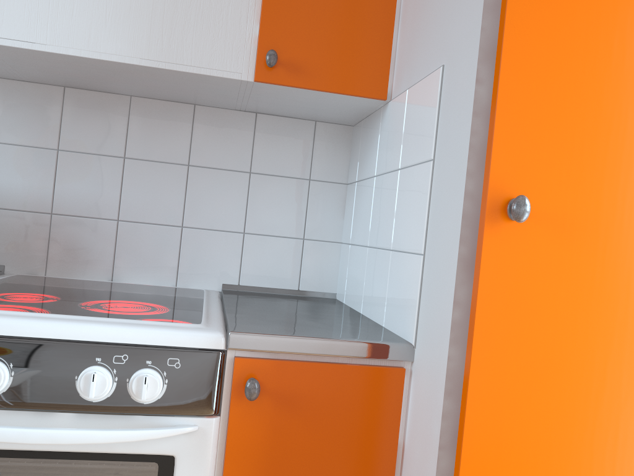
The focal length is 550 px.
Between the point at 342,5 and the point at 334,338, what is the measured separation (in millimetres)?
823

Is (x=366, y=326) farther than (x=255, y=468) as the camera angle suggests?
Yes

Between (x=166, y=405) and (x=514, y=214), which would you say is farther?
(x=166, y=405)

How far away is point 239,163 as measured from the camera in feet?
5.51

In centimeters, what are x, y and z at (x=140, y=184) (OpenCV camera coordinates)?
(-48, -14, 163)

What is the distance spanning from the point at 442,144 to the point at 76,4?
0.90 meters

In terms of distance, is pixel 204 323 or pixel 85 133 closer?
pixel 204 323

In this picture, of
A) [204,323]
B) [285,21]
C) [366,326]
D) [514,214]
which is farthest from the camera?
[285,21]

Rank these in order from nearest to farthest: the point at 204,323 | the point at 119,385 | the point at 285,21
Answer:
the point at 119,385 < the point at 204,323 < the point at 285,21

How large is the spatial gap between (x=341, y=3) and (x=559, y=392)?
1.01 meters

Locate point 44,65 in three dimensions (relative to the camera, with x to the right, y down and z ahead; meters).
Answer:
(-0.65, -0.42, 1.38)

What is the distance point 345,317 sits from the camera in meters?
1.35

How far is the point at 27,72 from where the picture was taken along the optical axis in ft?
4.82

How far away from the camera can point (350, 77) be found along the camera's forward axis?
136cm

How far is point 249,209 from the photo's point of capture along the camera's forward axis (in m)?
1.69

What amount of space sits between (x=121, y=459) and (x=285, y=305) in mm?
586

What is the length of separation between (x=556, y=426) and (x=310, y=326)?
0.50 meters

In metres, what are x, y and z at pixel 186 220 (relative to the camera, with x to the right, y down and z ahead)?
(-0.35, -0.03, 1.66)

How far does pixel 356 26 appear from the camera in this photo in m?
1.37

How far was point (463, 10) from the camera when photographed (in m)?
1.01

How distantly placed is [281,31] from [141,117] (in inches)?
21.2

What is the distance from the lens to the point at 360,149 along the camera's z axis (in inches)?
64.1

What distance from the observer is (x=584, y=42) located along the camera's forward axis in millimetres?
833
